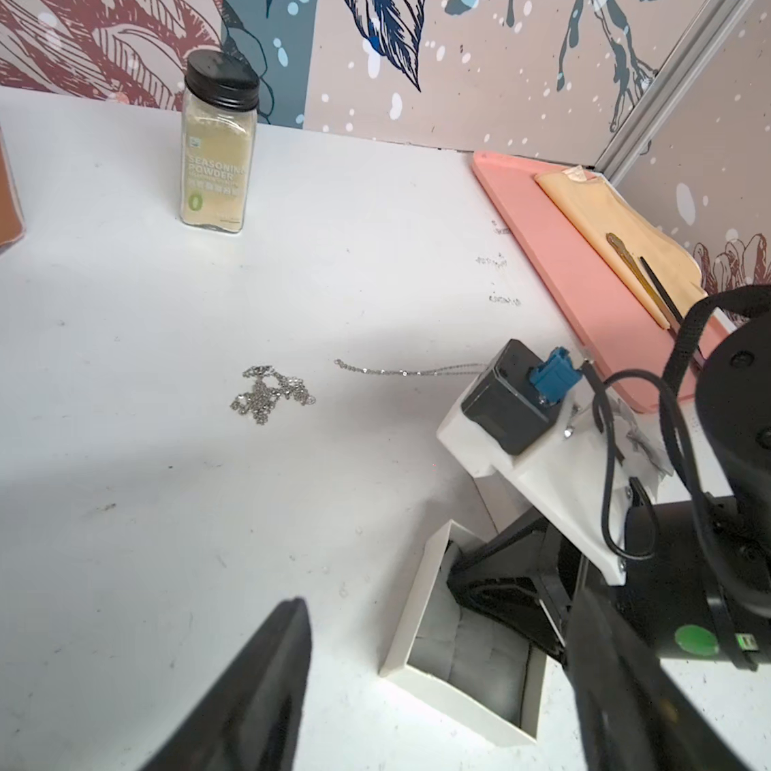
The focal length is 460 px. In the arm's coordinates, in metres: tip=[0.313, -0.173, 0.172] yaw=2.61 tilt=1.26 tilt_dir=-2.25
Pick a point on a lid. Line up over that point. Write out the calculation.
Lid: pixel (221, 75)
Going straight down, the gripper lands at: (290, 724)
Error right in the picture ≈ -0.127 m
Error up in the picture ≈ 0.285 m
Picture right, in the arm's axes = (cos(yaw), sin(yaw)) = (cos(2.61), sin(2.61)) = (-0.862, 0.507)
Picture up, in the arm's axes = (-sin(yaw), cos(yaw)) = (-0.507, -0.862)
Move = error right × picture right + error up × picture up = -0.127 × (-0.862, 0.507) + 0.285 × (-0.507, -0.862) = (-0.035, -0.310) m
Goal = tip + move = (0.313, -0.173) + (-0.035, -0.310) = (0.278, -0.483) m
Length of the move = √((-0.035)² + (-0.310)²) = 0.312 m
Lined up to begin with (within 0.02 m)? 0.312 ≥ 0.02, so no
